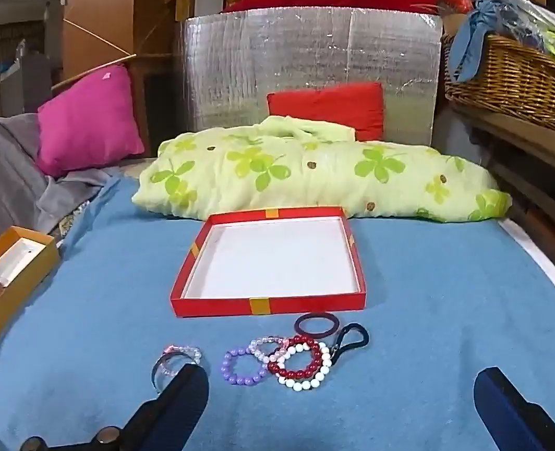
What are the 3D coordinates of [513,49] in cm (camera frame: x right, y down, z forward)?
(53.9, -47.2, 54.6)

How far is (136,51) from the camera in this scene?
959 millimetres

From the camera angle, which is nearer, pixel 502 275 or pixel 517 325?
pixel 517 325

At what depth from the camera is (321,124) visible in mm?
954

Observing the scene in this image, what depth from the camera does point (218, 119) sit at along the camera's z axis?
4.084 ft

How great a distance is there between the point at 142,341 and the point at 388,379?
0.317m

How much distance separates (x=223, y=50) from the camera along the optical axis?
3.588ft

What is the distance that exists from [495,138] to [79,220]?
140.1cm

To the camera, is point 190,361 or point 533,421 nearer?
point 533,421

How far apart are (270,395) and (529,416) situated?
0.947 ft

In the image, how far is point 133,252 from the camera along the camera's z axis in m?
0.599

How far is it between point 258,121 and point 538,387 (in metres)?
1.209

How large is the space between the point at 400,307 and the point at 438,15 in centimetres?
102.4

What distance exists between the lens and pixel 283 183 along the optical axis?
0.640 m

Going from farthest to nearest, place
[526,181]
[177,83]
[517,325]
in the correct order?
[177,83]
[526,181]
[517,325]

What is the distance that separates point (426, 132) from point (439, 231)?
65.2 centimetres

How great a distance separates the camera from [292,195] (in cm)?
64.0

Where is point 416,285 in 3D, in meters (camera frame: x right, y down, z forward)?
(0.205, 0.087, 0.437)

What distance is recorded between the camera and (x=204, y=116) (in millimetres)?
1244

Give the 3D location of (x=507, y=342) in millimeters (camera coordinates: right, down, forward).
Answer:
(293, 145, 314)

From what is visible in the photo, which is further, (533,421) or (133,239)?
(133,239)

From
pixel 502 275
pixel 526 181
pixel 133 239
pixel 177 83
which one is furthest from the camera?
pixel 177 83

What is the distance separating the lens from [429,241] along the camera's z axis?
548 mm
